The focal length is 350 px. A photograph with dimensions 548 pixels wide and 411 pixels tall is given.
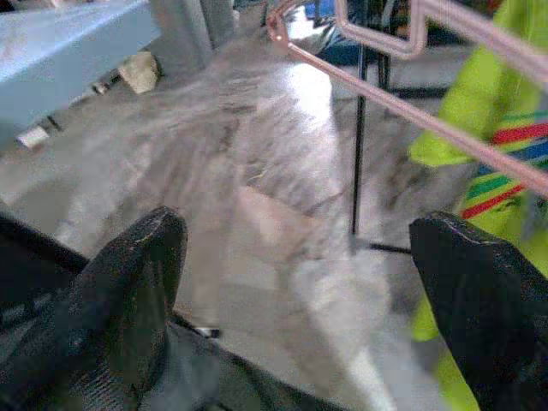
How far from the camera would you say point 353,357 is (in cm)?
74.6

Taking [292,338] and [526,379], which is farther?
[292,338]

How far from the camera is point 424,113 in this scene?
21.1 cm

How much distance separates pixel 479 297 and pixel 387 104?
184mm

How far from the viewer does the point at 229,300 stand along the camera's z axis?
0.886 metres

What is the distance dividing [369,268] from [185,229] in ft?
2.726

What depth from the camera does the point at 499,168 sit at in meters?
0.185

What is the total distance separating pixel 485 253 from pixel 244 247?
933 millimetres

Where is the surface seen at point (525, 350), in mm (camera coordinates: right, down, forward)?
(44, 26, 61)

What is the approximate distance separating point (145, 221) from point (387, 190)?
1014mm

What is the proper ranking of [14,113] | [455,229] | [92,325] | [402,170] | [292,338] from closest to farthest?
[92,325] < [455,229] < [14,113] < [292,338] < [402,170]

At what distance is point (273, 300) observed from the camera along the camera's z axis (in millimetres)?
865

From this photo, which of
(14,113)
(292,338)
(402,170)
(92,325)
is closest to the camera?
(92,325)

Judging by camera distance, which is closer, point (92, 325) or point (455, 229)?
point (92, 325)

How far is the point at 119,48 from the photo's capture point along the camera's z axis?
38.5 centimetres

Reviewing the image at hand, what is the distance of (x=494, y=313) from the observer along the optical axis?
67 mm

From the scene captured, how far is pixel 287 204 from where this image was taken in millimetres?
1070

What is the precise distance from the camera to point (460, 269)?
3.04 inches

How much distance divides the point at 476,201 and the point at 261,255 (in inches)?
25.71

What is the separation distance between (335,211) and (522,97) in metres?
0.733

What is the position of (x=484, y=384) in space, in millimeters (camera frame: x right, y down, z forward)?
(43, 38, 72)

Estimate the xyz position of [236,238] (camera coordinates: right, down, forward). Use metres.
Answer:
(-0.109, 0.109, 1.016)

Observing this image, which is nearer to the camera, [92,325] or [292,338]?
[92,325]
